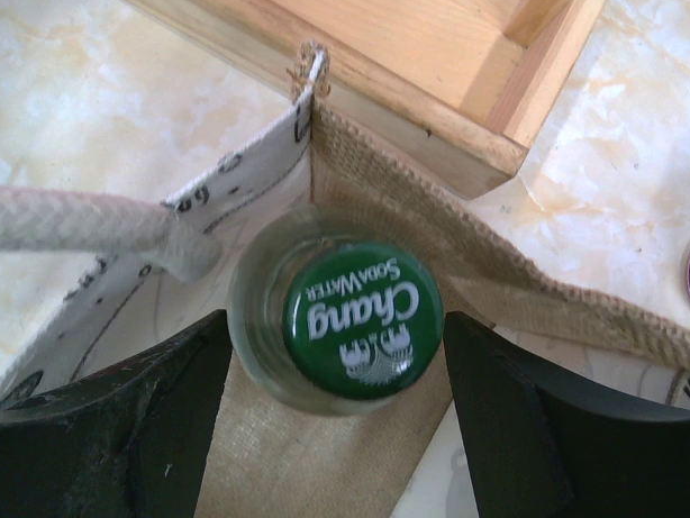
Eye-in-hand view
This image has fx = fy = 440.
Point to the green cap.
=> (362, 319)
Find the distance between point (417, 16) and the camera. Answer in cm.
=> 25.2 cm.
